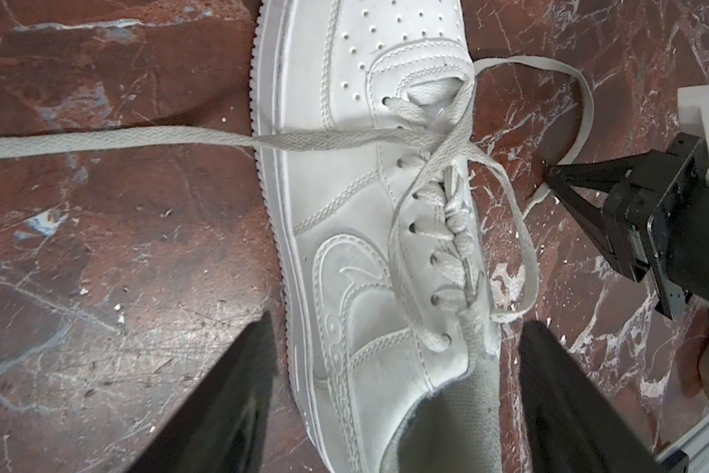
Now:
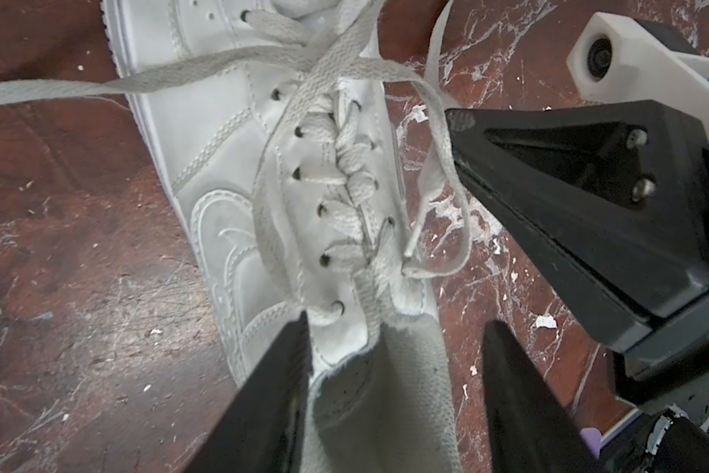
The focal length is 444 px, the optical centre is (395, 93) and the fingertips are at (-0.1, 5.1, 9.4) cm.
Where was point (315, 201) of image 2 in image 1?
[428, 251]
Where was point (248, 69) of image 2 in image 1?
[381, 141]
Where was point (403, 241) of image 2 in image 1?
[489, 291]
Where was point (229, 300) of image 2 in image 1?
[341, 327]
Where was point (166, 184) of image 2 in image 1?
[284, 224]
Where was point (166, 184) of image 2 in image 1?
[286, 224]
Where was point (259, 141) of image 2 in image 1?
[384, 199]
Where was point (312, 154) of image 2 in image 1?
[426, 213]
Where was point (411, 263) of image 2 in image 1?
[495, 310]
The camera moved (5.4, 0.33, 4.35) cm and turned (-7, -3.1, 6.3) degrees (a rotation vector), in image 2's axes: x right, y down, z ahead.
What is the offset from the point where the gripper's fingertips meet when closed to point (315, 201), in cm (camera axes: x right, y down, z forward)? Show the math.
In image 1: (428, 251)
Lens distortion: small
Without the rotation = (428, 251) rotated by (7, 3.1, -6.3) degrees = (464, 187)
Shift in x = 464 - 315 = 149 px
Pixels from centre = 464 - 395 = 69 px
Depth = (focal length · move right - pixels from centre · move ahead) / shift = (444 · 5.4 - 69 · 4.35) / 149 = (2397.6 - 300.15) / 149 = 2097.45 / 149 = 14.1 cm
Right of the camera ≈ -2.5 cm
Down from the camera ≈ 3.2 cm
Offset = (right, down, depth) - fingertips = (-2.5, 3.2, 14.1) - (-0.1, 5.1, 9.4) = (-2.4, -1.9, 4.7) cm
Would the fingertips close on that exact spot? no
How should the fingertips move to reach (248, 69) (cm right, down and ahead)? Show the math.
In image 1: (381, 141)
Lens distortion: small
Without the rotation = (381, 141) rotated by (7, 3.1, -6.3) degrees = (407, 87)
Shift in x = 407 - 248 = 159 px
Pixels from centre = 407 - 395 = 12 px
Depth = (focal length · move right - pixels from centre · move ahead) / shift = (444 · 5.4 - 12 · 4.35) / 159 = (2397.6 - 52.2) / 159 = 2345.4 / 159 = 14.8 cm
Right of the camera = (x - centre x) · depth / focal length = (248 - 395) · 14.8 / 444 = -4.9 cm
Down from the camera = (y - centre y) · depth / focal length = (69 - 93) · 14.8 / 444 = -0.8 cm
Offset = (right, down, depth) - fingertips = (-4.9, -0.8, 14.8) - (-0.1, 5.1, 9.4) = (-4.8, -5.9, 5.4) cm
Would the fingertips close on that exact spot? no
